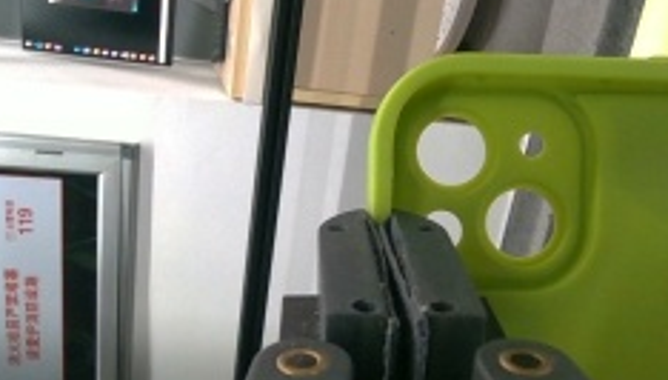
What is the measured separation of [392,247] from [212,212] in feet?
3.949

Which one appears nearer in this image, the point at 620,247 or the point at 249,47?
the point at 620,247

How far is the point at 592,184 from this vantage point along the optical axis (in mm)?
100

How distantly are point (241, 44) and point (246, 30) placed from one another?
0.103ft

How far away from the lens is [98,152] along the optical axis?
1.182 meters

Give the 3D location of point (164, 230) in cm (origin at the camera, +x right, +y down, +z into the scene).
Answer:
(-35.0, 8.3, 126.1)

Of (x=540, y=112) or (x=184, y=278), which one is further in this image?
(x=184, y=278)

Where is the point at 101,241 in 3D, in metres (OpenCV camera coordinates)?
(-0.470, 0.104, 1.230)

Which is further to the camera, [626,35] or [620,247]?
[626,35]

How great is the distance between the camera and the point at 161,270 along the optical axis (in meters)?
1.283

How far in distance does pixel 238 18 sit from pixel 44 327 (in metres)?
0.746

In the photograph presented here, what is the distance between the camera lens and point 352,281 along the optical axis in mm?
85

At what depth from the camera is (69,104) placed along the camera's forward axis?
3.810ft

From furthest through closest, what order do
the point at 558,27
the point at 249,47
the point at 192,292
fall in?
the point at 558,27 > the point at 192,292 > the point at 249,47

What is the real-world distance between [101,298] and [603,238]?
1296 millimetres

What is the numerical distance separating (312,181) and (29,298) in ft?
2.063

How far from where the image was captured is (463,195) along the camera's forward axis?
106 mm

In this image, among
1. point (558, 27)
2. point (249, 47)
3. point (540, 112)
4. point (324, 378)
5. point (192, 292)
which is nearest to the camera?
point (324, 378)

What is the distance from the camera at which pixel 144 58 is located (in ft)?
5.147

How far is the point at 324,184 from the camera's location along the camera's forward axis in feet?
4.386

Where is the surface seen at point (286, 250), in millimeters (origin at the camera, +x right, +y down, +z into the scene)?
(-105, 134, 1362)

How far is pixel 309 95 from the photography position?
1.296 metres

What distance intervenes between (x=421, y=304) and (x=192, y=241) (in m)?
1.245
